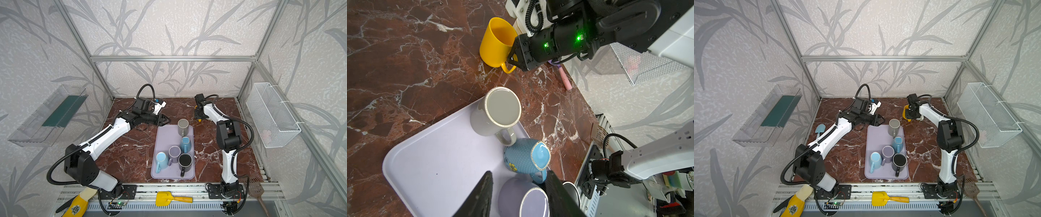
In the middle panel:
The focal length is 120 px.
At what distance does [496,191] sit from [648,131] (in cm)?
73.8

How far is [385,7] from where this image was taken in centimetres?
27.4

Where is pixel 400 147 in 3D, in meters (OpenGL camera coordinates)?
(-0.216, -0.066, -0.219)

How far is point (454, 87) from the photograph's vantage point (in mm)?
305

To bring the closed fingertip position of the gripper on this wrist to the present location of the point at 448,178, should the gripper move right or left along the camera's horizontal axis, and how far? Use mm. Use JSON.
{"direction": "left", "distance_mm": 144}

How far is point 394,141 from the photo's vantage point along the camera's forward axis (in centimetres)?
22.3

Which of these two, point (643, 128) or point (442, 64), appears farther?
point (643, 128)

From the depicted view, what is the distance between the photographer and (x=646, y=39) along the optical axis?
151mm

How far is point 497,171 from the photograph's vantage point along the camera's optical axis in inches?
11.82

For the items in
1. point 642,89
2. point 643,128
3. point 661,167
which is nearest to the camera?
point 661,167

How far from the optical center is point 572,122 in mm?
515

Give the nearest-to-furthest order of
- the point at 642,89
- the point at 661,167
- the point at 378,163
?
the point at 378,163
the point at 661,167
the point at 642,89

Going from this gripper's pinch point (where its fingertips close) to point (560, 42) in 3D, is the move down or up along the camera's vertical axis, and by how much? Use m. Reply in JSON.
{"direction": "up", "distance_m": 0.154}

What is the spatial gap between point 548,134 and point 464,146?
0.267 m

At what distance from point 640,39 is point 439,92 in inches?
14.44

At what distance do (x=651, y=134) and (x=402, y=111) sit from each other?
3.055ft

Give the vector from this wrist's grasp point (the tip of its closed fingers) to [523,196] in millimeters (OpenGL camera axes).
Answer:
(9, -105, -136)

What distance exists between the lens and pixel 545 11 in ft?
0.803

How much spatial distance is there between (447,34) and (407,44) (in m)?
0.095

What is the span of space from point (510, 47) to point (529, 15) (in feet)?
0.302

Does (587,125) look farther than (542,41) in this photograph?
Yes

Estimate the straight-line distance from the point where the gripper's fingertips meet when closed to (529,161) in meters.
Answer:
0.160

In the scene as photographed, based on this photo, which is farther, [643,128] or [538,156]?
[643,128]

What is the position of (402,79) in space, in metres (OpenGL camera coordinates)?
(-0.246, 0.057, -0.255)

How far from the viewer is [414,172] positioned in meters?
0.223

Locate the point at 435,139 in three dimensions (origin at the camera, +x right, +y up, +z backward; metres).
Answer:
(-0.175, -0.062, -0.253)

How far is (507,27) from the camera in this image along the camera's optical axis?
333mm
